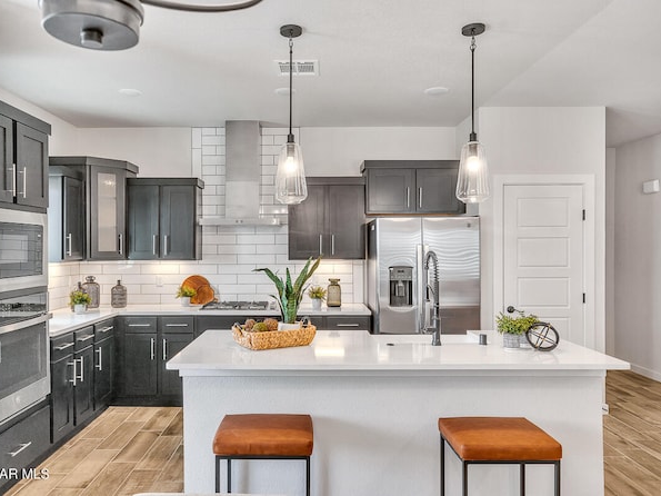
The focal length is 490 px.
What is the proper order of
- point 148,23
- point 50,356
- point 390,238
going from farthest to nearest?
point 390,238
point 50,356
point 148,23

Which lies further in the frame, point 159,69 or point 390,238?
point 390,238

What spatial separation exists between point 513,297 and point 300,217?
7.17ft

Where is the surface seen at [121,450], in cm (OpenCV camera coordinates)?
(-155, 151, 361)

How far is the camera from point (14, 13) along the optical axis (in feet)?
8.81

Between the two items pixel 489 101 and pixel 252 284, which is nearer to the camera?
pixel 489 101

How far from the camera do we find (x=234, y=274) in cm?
529

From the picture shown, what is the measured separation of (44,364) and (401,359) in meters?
2.31

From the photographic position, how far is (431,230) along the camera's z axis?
4.40m

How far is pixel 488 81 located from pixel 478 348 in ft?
7.31

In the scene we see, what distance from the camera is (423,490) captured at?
261cm

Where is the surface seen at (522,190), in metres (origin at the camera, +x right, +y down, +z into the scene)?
(1.80, -0.54, 4.62)

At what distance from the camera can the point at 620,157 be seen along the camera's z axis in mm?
6232

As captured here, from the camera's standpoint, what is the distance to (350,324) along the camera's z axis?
4641 millimetres

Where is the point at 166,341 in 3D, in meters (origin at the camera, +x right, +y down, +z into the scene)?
(-1.57, 0.90, 4.63)

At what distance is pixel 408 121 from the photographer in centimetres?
511

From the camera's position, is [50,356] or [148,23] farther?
[50,356]

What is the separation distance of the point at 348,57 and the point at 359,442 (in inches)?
97.4

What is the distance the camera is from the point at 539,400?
2.61 m

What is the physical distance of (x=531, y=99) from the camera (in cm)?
435

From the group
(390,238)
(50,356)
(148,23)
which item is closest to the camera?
(148,23)

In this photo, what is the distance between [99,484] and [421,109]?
157 inches

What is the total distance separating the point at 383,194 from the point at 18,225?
3132mm
